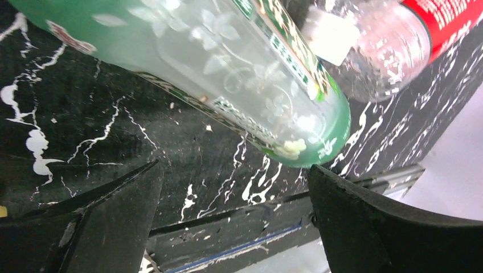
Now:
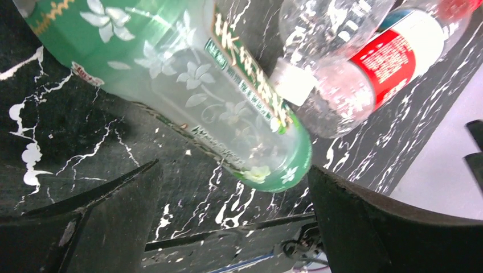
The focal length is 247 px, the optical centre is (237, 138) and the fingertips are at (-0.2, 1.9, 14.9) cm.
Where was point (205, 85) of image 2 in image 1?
[227, 43]
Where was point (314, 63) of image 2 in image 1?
[357, 8]
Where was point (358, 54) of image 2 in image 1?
out of view
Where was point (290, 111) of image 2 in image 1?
[326, 72]
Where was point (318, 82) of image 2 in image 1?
[360, 33]
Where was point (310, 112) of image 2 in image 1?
[345, 74]
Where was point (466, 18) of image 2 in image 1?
out of view
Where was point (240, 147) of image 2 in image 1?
[271, 119]
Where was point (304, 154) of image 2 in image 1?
[344, 123]
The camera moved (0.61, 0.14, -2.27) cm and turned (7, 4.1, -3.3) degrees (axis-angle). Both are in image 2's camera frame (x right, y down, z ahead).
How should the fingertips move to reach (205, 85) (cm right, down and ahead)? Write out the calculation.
Match in image 1: (227, 43)
Lens distortion: small
With the camera's turn undone = (227, 43) rotated by (-7, -4.1, 3.3) degrees = (214, 75)
Parallax in y = 75 - 85 = -10 px
Pixels from centre = 75 - 138 = -63 px
Depth = (focal length × move down - pixels from centre × move ahead) / parallax = (247 × 0.14 - (-63) × (-2.27)) / (-10) = (34.58 - 143.01) / (-10) = -108.43 / (-10) = 10.8 cm
Right of the camera = (x - centre x) × depth / focal length = (205 - 237) × 10.8 / 247 = -1.4 cm
Down from the camera = (y - centre y) × depth / focal length = (85 - 138) × 10.8 / 247 = -2.3 cm
From the fingertips = (right, down, depth) - fingertips = (-1.4, -2.3, 10.8) - (-0.2, 1.9, 14.9) = (-1.2, -4.2, -4.1) cm
Would the fingertips close on that exact spot? no
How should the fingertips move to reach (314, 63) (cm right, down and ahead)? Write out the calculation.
Match in image 1: (357, 8)
Lens distortion: small
With the camera's turn undone = (357, 8) rotated by (-7, -4.1, 3.3) degrees = (336, 54)
Parallax in x = 336 - 314 = 22 px
Pixels from centre = 336 - 237 = 99 px
Depth = (focal length × move right - pixels from centre × move ahead) / parallax = (247 × 0.61 - 99 × (-2.27)) / 22 = (150.67 - (-224.73)) / 22 = 375.4 / 22 = 17.1 cm
Right of the camera = (x - centre x) × depth / focal length = (314 - 237) × 17.1 / 247 = 5.3 cm
Down from the camera = (y - centre y) × depth / focal length = (63 - 138) × 17.1 / 247 = -5.2 cm
From the fingertips = (right, down, depth) - fingertips = (5.3, -5.2, 17.1) - (-0.2, 1.9, 14.9) = (5.5, -7.1, 2.2) cm
Would the fingertips close on that exact spot? no
